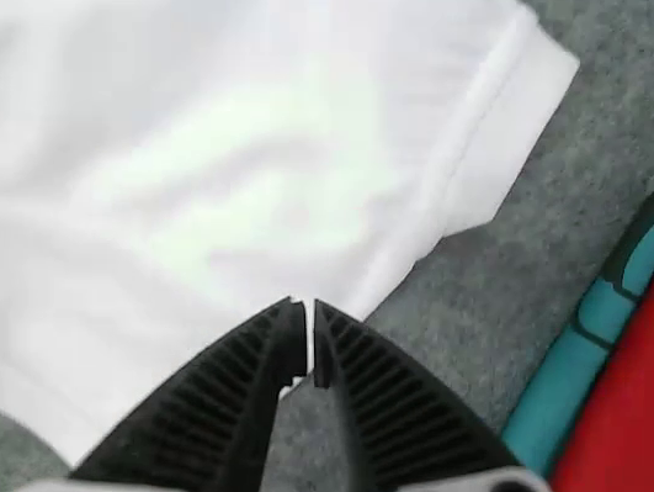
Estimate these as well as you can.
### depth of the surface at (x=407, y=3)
0.18 m

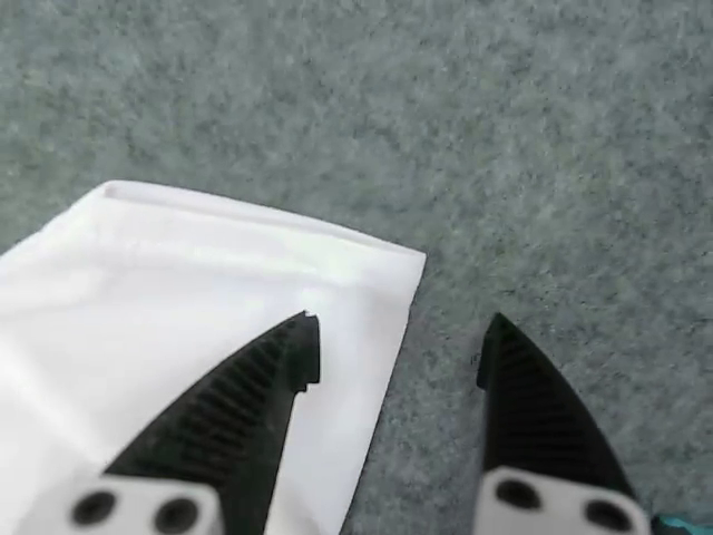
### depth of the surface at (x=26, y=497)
0.15 m

